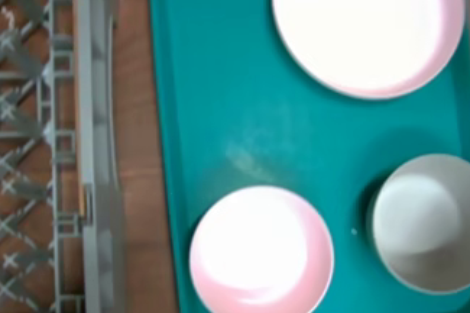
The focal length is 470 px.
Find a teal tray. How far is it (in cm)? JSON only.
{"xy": [259, 126], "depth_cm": 44.2}
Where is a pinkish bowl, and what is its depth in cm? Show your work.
Location: (262, 252)
Edges: (190, 259), (333, 259)
Size in the image = 333 - 190 = 143 px
Physical size: about 12.0 cm
Depth = focal length * physical size / size in the image = 470 * 12.0 / 143 = 39.4 cm
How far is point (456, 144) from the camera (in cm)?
45.9
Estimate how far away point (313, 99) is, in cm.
44.8
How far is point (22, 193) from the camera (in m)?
0.405
